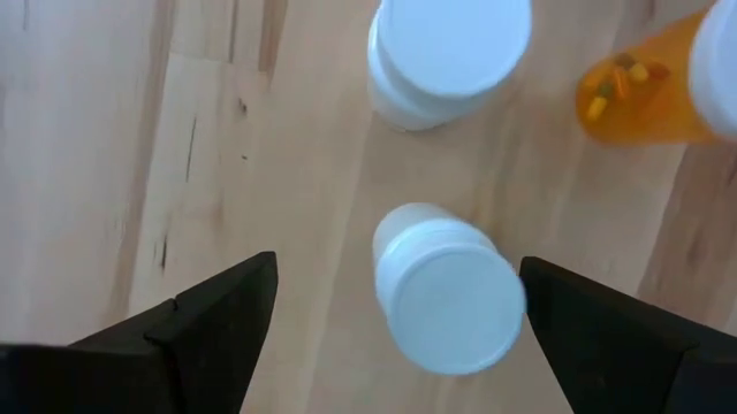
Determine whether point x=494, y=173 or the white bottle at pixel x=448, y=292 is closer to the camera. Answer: the white bottle at pixel x=448, y=292
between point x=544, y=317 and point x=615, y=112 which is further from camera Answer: point x=615, y=112
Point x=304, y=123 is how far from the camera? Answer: around 0.16m
